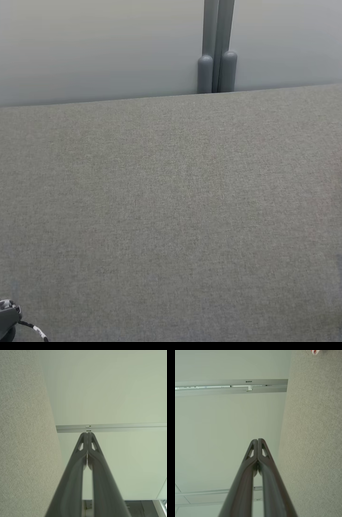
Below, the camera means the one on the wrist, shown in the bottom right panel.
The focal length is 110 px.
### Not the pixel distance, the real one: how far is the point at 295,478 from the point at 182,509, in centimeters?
140.8

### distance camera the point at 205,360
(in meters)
0.582

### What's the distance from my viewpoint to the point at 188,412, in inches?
27.1

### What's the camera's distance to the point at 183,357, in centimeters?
56.0

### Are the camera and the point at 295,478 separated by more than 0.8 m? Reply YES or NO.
NO

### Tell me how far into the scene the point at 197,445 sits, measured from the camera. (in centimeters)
82.1

